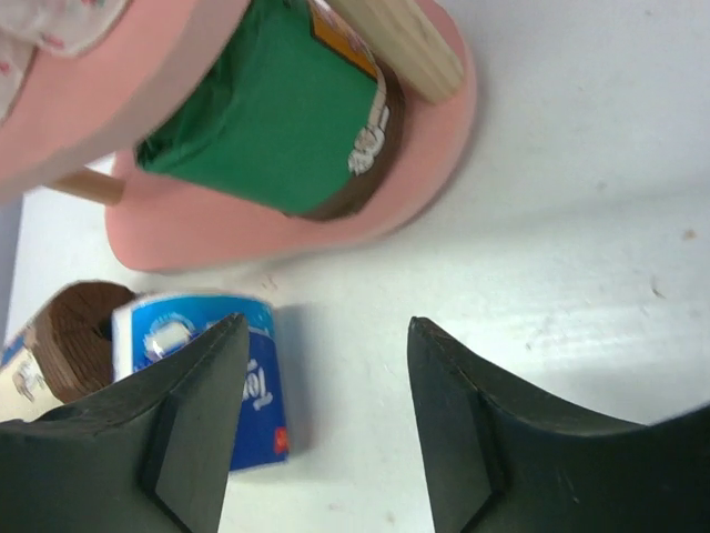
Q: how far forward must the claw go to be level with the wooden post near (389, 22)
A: Approx. 0.147 metres.
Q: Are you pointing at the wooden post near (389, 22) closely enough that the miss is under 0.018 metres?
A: No.
